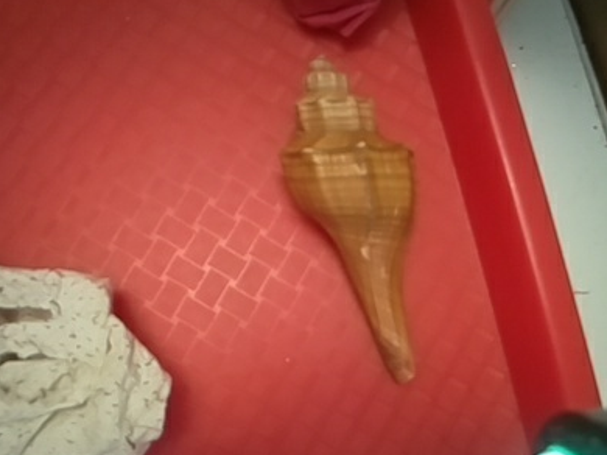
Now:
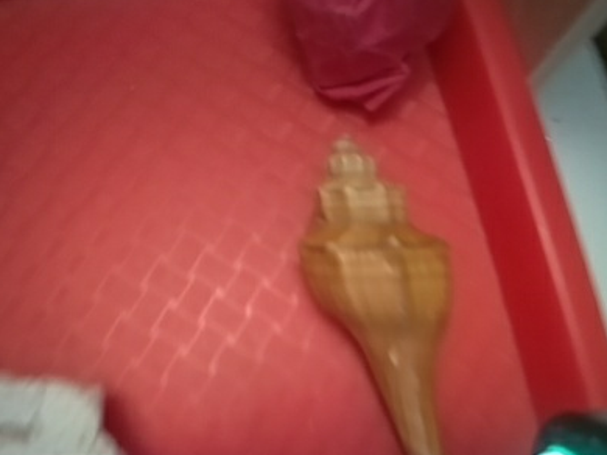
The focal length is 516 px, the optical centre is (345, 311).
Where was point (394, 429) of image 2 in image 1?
[368, 321]
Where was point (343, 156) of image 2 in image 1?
[318, 73]
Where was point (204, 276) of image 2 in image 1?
[197, 187]
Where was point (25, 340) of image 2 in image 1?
[40, 244]
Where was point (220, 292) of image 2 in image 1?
[212, 201]
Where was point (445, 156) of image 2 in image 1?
[415, 79]
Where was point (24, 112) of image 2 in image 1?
[31, 43]
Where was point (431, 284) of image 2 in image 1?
[396, 184]
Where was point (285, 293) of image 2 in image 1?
[270, 202]
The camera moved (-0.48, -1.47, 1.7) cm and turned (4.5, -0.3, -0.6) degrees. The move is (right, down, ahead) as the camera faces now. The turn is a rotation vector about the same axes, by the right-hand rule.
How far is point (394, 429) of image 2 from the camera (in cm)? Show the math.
Match in image 1: (368, 321)
Lens distortion: small
With the camera's turn undone = (368, 321) rotated by (-4.5, 0.3, 0.6) degrees = (371, 362)
Parallax in y = 362 - 429 = -67 px
Pixels from centre = 362 - 311 = 51 px
Depth = (focal length * move down - pixels from centre * move ahead) / parallax = (516 * (-1.47) - 51 * 1.7) / (-67) = (-758.52 - 86.7) / (-67) = -845.22 / (-67) = 12.6 cm
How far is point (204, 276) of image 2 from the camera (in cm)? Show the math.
Match in image 1: (197, 187)
Lens distortion: small
With the camera's turn undone = (197, 187) rotated by (-4.5, 0.3, 0.6) degrees = (203, 228)
Parallax in y = 228 - 276 = -48 px
Pixels from centre = 228 - 311 = -83 px
Depth = (focal length * move down - pixels from centre * move ahead) / parallax = (516 * (-1.47) - (-83) * 1.7) / (-48) = (-758.52 - (-141.1)) / (-48) = -617.42 / (-48) = 12.9 cm
